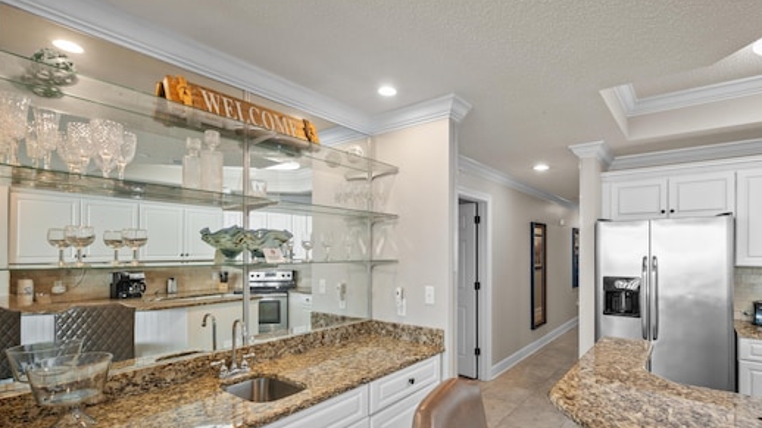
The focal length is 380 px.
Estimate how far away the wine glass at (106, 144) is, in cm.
151.4
